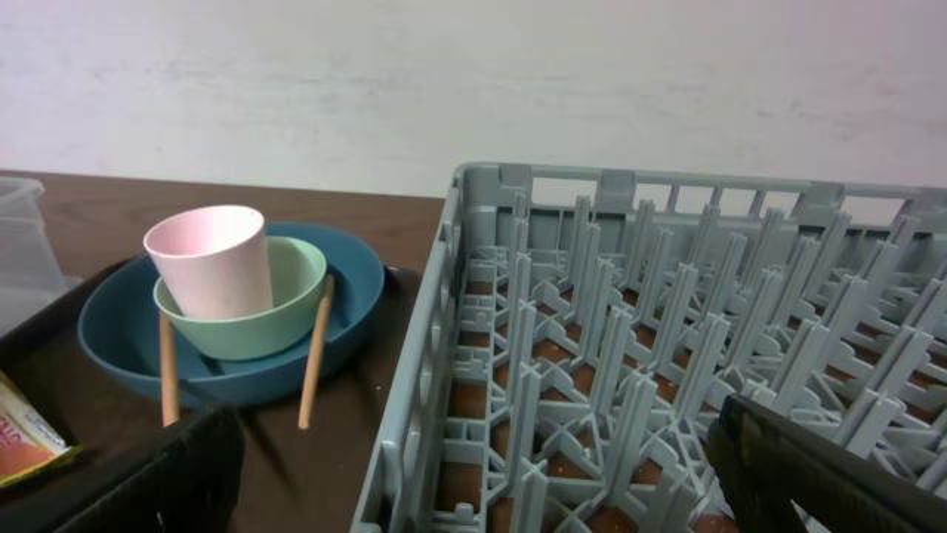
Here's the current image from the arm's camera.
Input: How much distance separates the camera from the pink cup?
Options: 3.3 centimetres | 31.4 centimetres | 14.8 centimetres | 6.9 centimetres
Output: 31.4 centimetres
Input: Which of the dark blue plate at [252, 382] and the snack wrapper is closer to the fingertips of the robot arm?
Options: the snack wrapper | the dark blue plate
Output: the dark blue plate
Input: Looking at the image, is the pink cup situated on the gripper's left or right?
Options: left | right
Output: left
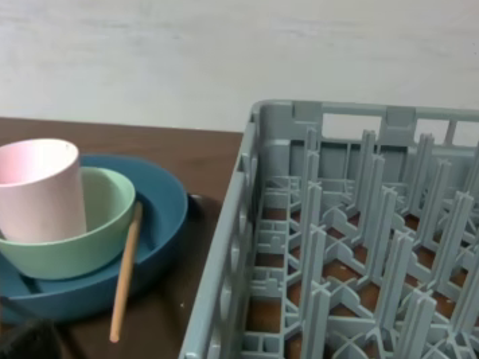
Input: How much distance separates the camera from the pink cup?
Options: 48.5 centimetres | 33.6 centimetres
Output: 33.6 centimetres
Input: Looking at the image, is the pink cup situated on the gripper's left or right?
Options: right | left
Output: left
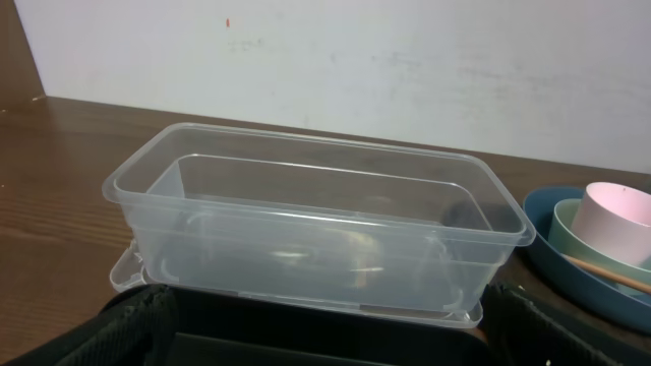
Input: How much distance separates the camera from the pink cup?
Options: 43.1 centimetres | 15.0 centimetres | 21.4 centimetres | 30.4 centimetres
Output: 30.4 centimetres
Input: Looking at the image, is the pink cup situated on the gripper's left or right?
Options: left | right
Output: right
